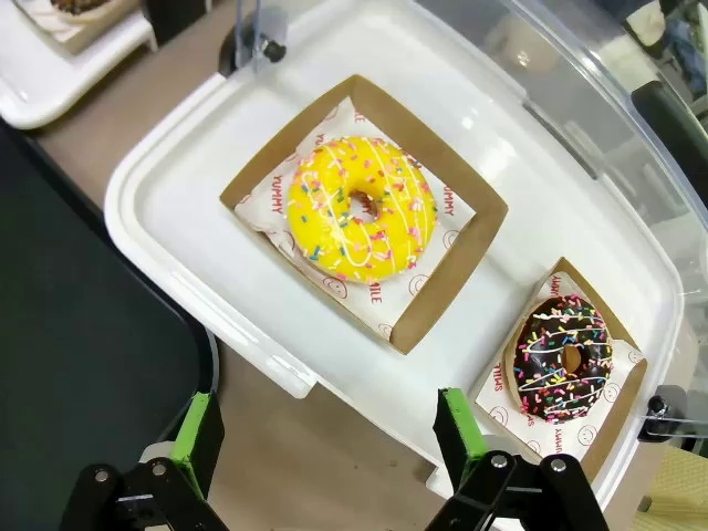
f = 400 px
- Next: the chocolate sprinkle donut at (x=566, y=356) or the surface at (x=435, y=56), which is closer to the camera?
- the chocolate sprinkle donut at (x=566, y=356)
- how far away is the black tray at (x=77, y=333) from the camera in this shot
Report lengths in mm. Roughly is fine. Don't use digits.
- two hundred thirteen millimetres
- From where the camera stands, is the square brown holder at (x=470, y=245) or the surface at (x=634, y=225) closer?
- the square brown holder at (x=470, y=245)
